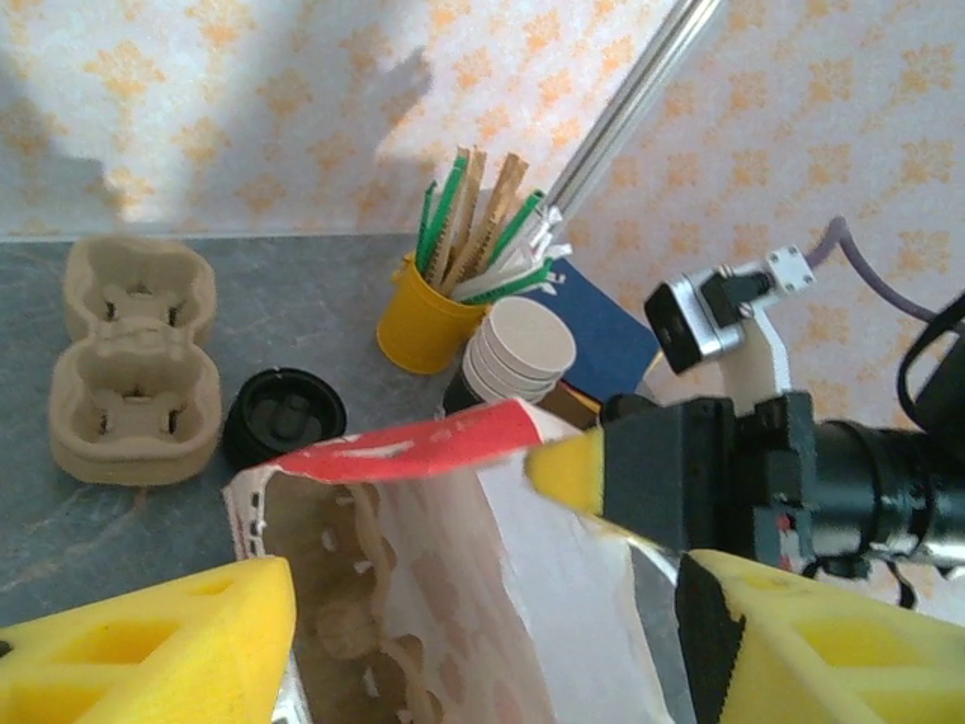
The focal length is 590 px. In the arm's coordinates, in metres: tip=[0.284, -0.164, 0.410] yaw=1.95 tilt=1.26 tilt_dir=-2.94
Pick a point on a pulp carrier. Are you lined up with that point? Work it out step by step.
Pulp carrier: pixel (128, 364)
Going straight down, the gripper lands: below the image
Offset right in the image ~ -0.130 m
Offset up in the image ~ 0.265 m
Image right, in the arm's axes = (cos(yaw), sin(yaw)) = (cos(1.95), sin(1.95)) = (-0.370, 0.929)
Image up, in the arm's axes = (-sin(yaw), cos(yaw)) = (-0.929, -0.370)
Move = offset right * image right + offset up * image up = -0.130 * (-0.370, 0.929) + 0.265 * (-0.929, -0.370) = (-0.198, -0.219) m
Goal = tip + move = (0.284, -0.164) + (-0.198, -0.219) = (0.086, -0.383) m
Length of the move = sqrt((-0.198)**2 + (-0.219)**2) = 0.295 m
Lined up (within 0.02 m)? 0.295 >= 0.02, so no
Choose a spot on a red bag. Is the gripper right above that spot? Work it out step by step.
Red bag: pixel (511, 573)
Going straight down, the gripper lands: below the image
Offset right in the image ~ 0.075 m
Offset up in the image ~ 0.063 m
Image right, in the arm's axes = (cos(yaw), sin(yaw)) = (cos(1.95), sin(1.95)) = (-0.370, 0.929)
Image up, in the arm's axes = (-sin(yaw), cos(yaw)) = (-0.929, -0.370)
Move = offset right * image right + offset up * image up = 0.075 * (-0.370, 0.929) + 0.063 * (-0.929, -0.370) = (-0.086, 0.046) m
Goal = tip + move = (0.284, -0.164) + (-0.086, 0.046) = (0.198, -0.118) m
Length of the move = sqrt((-0.086)**2 + 0.046**2) = 0.098 m
Lined up (within 0.02 m)? 0.098 >= 0.02, so no
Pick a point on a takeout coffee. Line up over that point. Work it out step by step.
Takeout coffee: pixel (282, 415)
Going straight down, the gripper lands: below the image
Offset right in the image ~ -0.011 m
Offset up in the image ~ 0.270 m
Image right, in the arm's axes = (cos(yaw), sin(yaw)) = (cos(1.95), sin(1.95)) = (-0.370, 0.929)
Image up, in the arm's axes = (-sin(yaw), cos(yaw)) = (-0.929, -0.370)
Move = offset right * image right + offset up * image up = -0.011 * (-0.370, 0.929) + 0.270 * (-0.929, -0.370) = (-0.247, -0.110) m
Goal = tip + move = (0.284, -0.164) + (-0.247, -0.110) = (0.037, -0.274) m
Length of the move = sqrt((-0.247)**2 + (-0.110)**2) = 0.270 m
Lined up before moving (within 0.02 m)? 0.270 >= 0.02, so no
